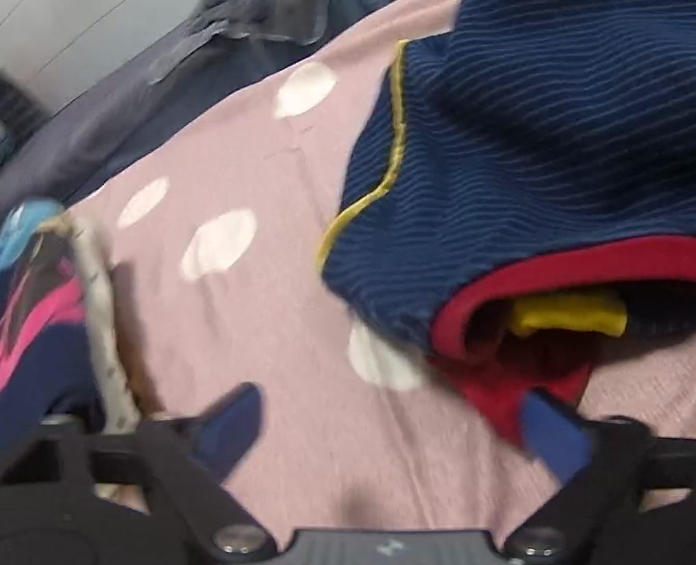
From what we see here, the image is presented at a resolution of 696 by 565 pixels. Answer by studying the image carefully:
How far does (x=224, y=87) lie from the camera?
3.111 feet

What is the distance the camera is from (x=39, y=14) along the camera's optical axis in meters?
1.613

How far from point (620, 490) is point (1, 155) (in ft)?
8.320

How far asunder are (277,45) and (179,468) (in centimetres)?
99.0

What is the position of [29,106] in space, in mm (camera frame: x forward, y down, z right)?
(1785, -737, -1383)

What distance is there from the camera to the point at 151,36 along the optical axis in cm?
165.9

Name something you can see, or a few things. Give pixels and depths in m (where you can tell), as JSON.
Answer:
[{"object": "navy striped sweater", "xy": [644, 116]}, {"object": "grey treatment bed", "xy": [218, 62], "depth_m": 0.945}, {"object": "pink dotted bedspread", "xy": [259, 322]}]

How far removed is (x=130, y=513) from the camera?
0.208 ft

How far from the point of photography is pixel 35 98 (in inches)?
76.11

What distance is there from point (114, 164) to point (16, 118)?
1160 millimetres

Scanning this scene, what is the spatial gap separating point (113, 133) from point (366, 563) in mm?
1319

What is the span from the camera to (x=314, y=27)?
93.2 cm

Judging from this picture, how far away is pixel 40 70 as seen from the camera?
5.979ft

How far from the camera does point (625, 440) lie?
0.274 ft

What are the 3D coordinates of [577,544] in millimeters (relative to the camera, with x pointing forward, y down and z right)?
(56, 35, 30)
